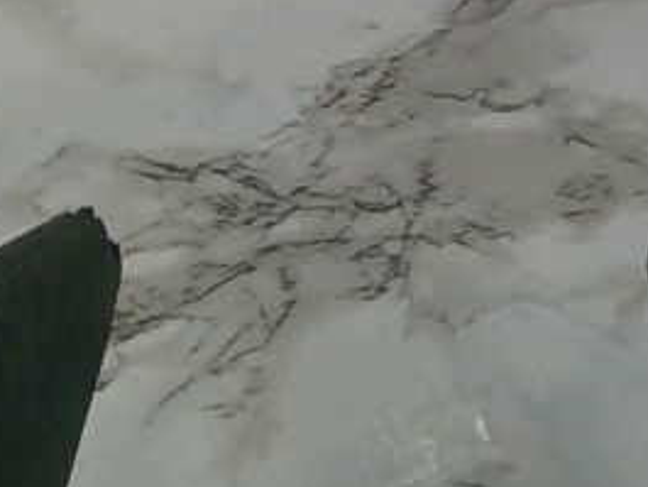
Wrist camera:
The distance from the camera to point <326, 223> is 9.3 in.
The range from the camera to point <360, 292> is 9.1 in.
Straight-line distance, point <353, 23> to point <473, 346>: 3.6 in.
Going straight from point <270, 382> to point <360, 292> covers 1.1 in.
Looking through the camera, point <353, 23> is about 10.0 in away.
